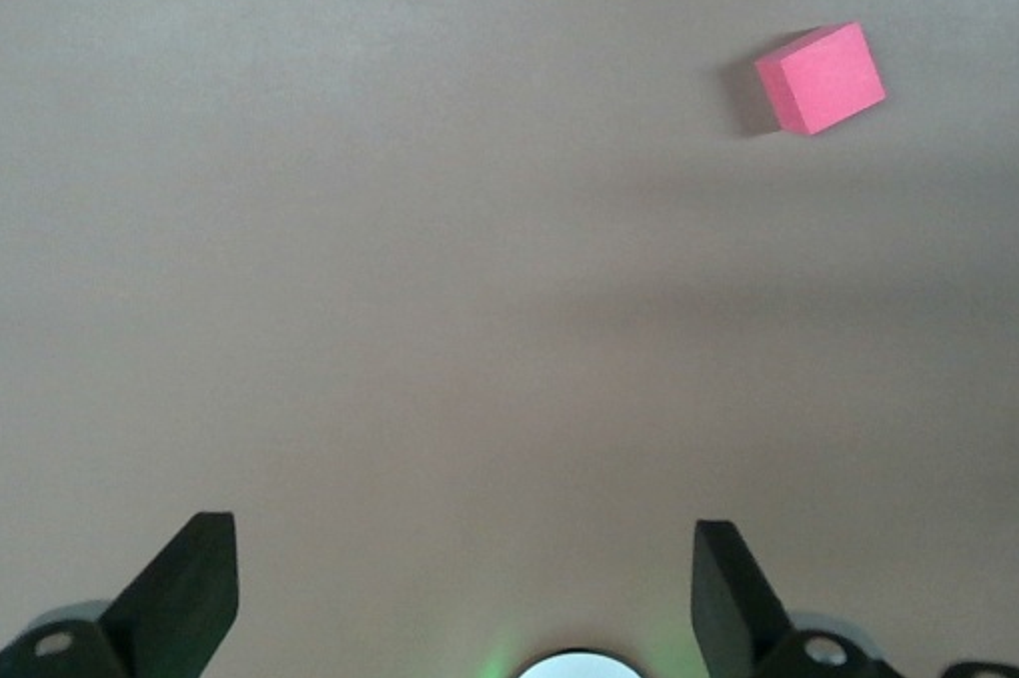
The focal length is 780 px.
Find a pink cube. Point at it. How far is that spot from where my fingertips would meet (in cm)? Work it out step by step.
Where the fingertips would meet: at (466, 563), depth ≈ 16.4 cm
Pink cube: at (821, 81), depth ≈ 54.5 cm
Forward = object depth − fingertip depth = 54.5 − 16.4 = 38.1 cm
Right of the fingertips ≈ 22.7 cm
Down from the fingertips ≈ -19.6 cm
Total distance = √(forward² + right² + down²) = √(38.1² + 22.7² + (-19.6)²) = 48.5 cm
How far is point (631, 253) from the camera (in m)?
0.64
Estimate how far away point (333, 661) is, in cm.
74.2
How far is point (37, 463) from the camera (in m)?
0.69
